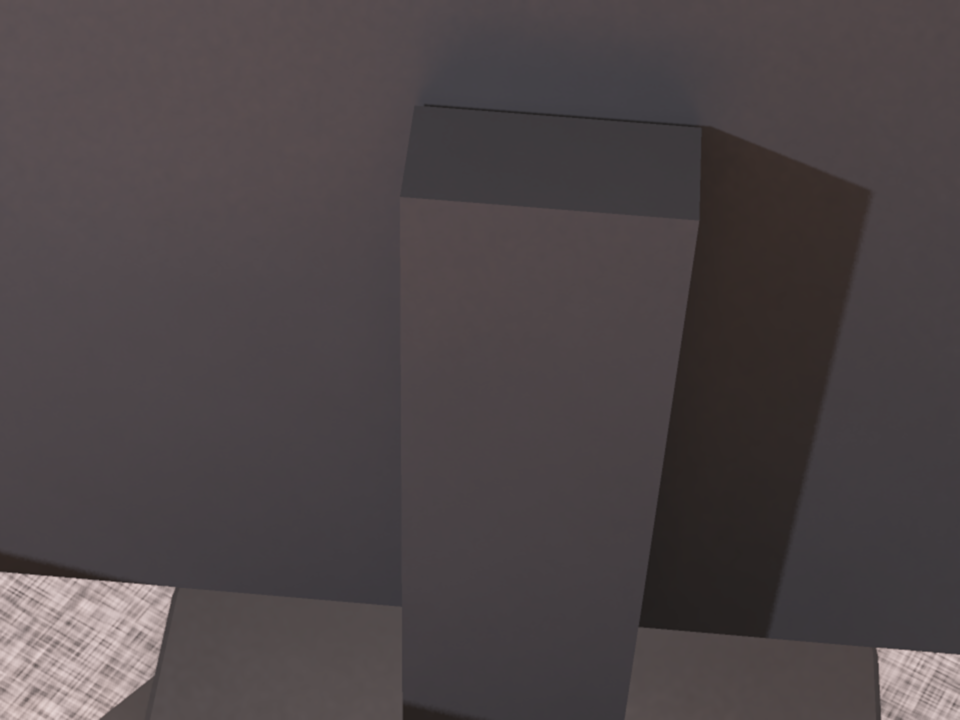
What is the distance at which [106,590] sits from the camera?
0.660 meters

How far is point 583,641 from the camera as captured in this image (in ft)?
1.598

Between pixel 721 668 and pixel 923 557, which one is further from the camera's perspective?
pixel 721 668

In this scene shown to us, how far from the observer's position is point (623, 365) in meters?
0.412

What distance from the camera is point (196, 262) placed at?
439 mm

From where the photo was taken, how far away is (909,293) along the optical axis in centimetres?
42.8

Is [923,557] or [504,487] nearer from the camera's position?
[504,487]

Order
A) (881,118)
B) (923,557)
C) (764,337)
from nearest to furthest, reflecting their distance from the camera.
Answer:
(881,118) → (764,337) → (923,557)

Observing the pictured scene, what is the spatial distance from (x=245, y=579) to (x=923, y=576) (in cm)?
16.8

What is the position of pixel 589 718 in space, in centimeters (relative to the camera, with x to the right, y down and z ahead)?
(2.7, 8.8, 51.3)

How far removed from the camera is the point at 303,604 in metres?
0.646

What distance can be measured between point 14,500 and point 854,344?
0.209 meters

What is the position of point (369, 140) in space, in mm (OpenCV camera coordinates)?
(-22, -43, 408)

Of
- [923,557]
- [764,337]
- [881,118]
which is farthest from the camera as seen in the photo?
[923,557]

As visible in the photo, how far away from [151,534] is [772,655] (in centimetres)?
21.6

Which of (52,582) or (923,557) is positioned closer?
(923,557)

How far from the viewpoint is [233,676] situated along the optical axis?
62.8cm

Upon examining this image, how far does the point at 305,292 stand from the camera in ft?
1.454

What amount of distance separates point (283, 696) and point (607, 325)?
26.0cm

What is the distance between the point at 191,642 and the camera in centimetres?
63.6

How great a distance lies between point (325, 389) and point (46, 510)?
0.090 m

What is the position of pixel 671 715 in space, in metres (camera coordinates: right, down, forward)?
(0.057, 0.107, 0.623)

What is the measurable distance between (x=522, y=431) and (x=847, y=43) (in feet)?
0.348
